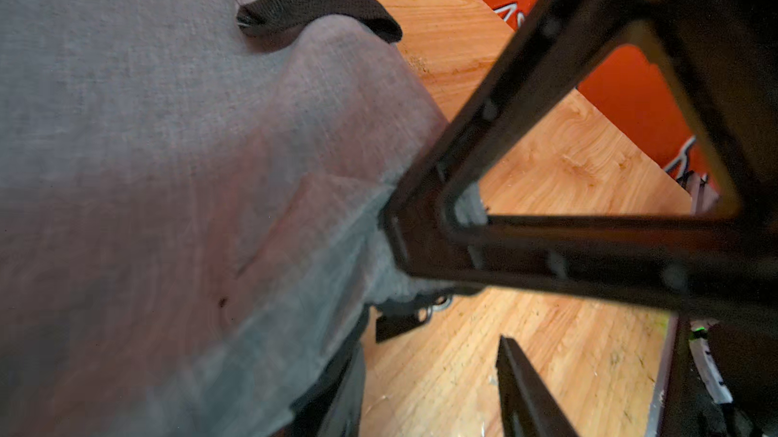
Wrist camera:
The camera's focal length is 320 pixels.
Should the hand be moved left or right to match up with the grey bag fabric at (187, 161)? Answer: left
What is the forward (approach-axis) distance from the jaw tips to the grey bag fabric, in cm? Number only. Answer: 3.9
camera view, up or down, to get the fingers pointed at the grey bag fabric Answer: up
